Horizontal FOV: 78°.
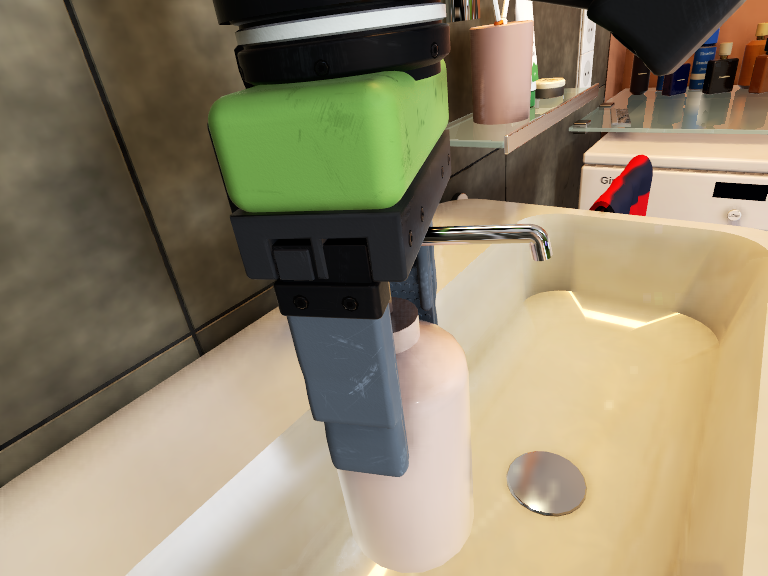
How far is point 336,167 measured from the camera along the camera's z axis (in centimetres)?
11.4

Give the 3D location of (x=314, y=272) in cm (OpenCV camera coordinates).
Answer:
(-1.9, -0.4, 13.3)

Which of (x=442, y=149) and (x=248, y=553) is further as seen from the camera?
(x=248, y=553)

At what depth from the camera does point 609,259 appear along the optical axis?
0.539 metres

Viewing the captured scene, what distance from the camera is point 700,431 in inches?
14.72

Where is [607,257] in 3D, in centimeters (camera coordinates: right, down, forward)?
(25.4, -3.5, 53.9)

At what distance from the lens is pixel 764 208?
80.4 centimetres

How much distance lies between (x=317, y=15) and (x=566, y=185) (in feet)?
3.567

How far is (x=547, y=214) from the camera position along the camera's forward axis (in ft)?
1.844

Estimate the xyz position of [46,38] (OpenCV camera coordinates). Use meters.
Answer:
(-0.188, -0.139, 0.264)

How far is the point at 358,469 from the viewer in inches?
6.92

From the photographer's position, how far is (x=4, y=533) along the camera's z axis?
261 millimetres

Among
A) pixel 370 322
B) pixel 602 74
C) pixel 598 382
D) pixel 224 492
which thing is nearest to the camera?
pixel 370 322

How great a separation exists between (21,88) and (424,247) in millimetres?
240

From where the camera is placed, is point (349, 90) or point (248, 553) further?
point (248, 553)

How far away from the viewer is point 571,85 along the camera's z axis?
0.983 m

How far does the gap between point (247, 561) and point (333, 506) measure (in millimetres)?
71

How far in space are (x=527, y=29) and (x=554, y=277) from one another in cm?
28.5

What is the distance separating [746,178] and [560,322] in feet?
1.728

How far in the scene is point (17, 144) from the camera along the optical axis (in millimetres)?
263

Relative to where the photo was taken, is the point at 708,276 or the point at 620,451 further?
the point at 708,276

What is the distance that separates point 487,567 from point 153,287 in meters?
0.304

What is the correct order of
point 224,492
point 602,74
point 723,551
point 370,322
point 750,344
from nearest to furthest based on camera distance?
point 370,322 → point 723,551 → point 224,492 → point 750,344 → point 602,74
